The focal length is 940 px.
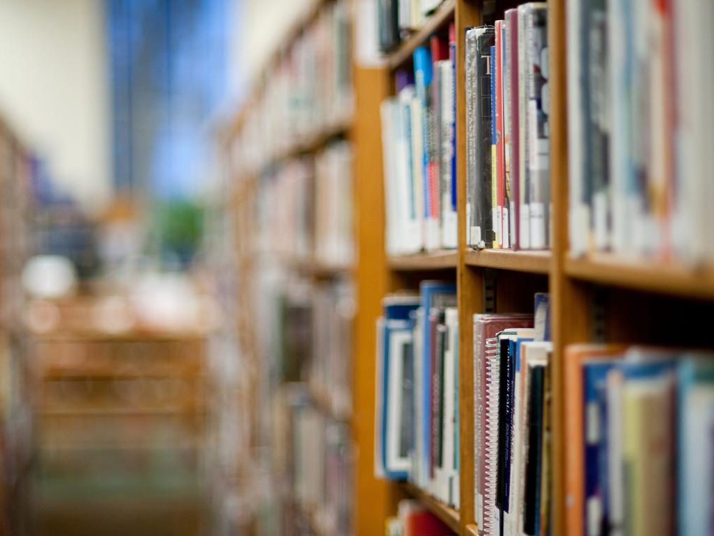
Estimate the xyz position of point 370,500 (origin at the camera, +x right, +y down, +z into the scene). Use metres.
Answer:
(0.03, 0.59, 2.37)

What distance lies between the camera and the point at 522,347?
4.25ft

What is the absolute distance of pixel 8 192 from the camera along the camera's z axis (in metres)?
5.44

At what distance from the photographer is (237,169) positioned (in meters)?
5.58

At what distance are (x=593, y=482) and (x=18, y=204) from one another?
554cm

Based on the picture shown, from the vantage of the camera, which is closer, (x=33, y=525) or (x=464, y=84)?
(x=464, y=84)

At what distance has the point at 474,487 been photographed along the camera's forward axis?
1542mm

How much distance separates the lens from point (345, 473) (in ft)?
8.66

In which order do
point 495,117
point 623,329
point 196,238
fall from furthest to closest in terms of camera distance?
point 196,238
point 495,117
point 623,329

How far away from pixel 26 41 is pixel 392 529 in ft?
32.1

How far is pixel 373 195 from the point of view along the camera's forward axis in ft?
7.67

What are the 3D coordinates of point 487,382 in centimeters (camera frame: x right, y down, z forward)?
(20, 18, 147)

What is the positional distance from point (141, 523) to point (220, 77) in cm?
663

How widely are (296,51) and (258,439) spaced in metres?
1.99

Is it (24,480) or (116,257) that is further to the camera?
(116,257)

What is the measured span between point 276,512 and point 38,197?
20.9 feet

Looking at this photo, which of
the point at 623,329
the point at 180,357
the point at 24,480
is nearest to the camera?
the point at 623,329

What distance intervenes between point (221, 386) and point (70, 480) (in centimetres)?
144

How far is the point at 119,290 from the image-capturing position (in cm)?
888

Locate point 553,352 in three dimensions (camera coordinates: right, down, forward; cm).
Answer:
(24, 10, 117)

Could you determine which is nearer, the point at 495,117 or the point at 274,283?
the point at 495,117

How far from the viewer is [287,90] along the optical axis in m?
3.53

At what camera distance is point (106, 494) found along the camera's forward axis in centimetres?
623
